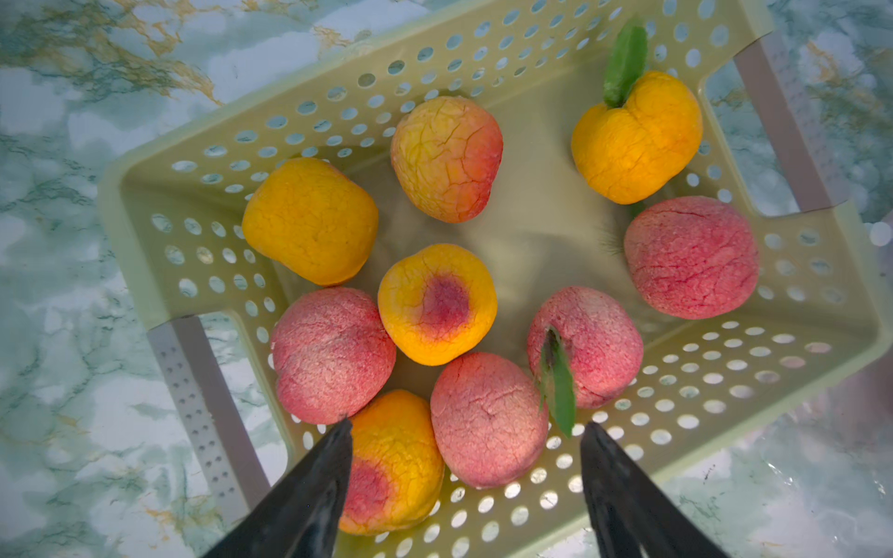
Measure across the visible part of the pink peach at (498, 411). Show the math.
Actual size ≈ 6.1 cm
Edge pixels: (437, 444), (539, 391)
Size in pixels = √((539 - 437)² + (444 - 391)²) = 115 px
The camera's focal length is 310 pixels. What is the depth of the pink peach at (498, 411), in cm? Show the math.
Depth = focal length × actual size / size in pixels = 310 × 6.1 / 115 = 16.4 cm
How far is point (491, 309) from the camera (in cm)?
17.7
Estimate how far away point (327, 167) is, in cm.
17.6
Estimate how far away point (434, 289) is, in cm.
16.4
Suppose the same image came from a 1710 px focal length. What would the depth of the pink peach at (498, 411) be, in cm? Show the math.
Depth = focal length × actual size / size in pixels = 1710 × 6.1 / 115 = 90.7 cm
